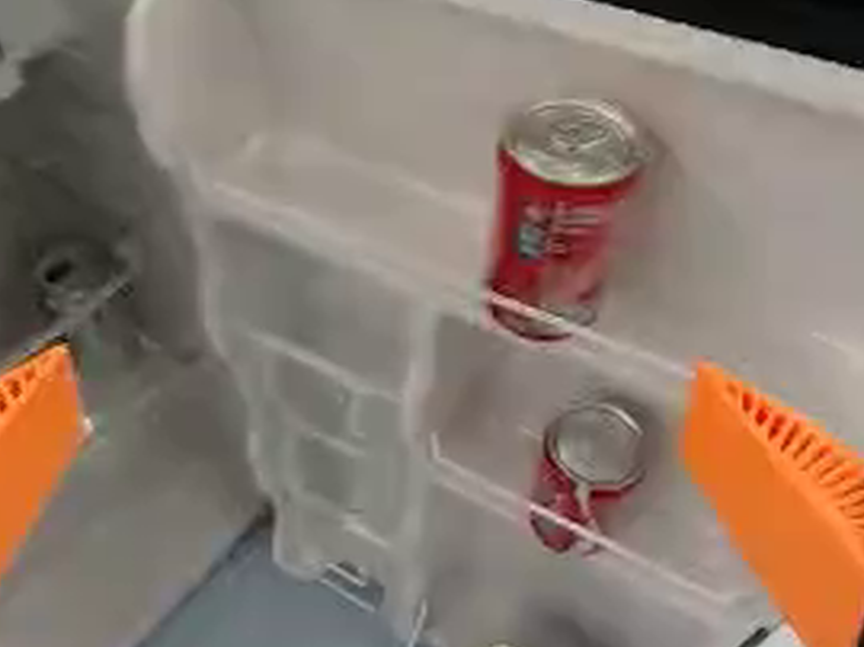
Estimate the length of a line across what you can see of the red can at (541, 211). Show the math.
Physical size ≈ 4.8 cm
Opposite edges: (496, 195), (608, 235)
Size in pixels = √((608 - 496)² + (235 - 195)²) = 119 px
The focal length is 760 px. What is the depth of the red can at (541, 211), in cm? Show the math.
Depth = focal length · physical size / size in pixels = 760 · 4.8 / 119 = 30.7 cm
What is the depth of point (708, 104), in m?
0.285
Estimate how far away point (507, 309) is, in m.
0.349
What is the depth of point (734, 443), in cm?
15.8
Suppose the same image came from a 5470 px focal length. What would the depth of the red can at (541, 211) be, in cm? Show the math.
Depth = focal length · physical size / size in pixels = 5470 · 4.8 / 119 = 220.6 cm
